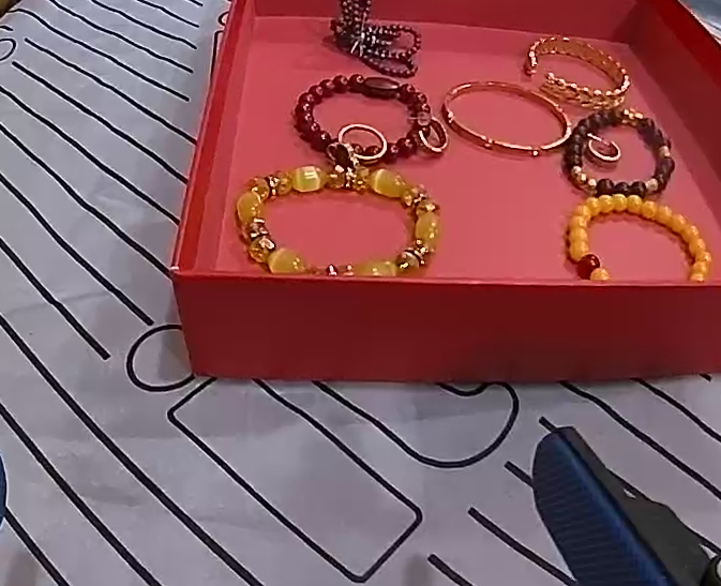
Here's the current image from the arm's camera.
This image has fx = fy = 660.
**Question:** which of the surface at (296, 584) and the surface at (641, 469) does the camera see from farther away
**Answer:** The surface at (641, 469) lies farther out.

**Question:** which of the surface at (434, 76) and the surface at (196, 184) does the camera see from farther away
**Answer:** The surface at (434, 76) lies farther out.

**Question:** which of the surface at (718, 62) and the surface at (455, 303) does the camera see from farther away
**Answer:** The surface at (718, 62) lies farther out.

